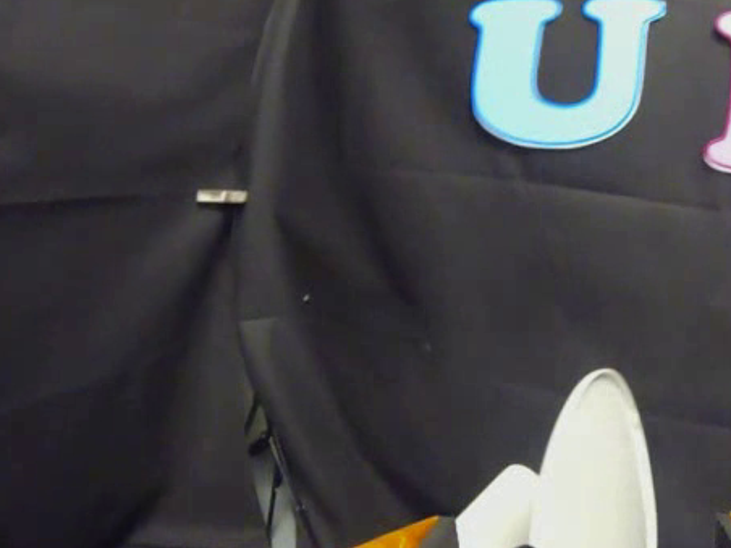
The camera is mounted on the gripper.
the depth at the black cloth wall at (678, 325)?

Roughly 74.1cm

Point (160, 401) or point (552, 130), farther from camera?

Point (160, 401)

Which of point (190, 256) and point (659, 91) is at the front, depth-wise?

Point (659, 91)

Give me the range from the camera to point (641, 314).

Roughly 77.8cm

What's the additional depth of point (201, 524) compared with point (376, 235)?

Roughly 35.8cm

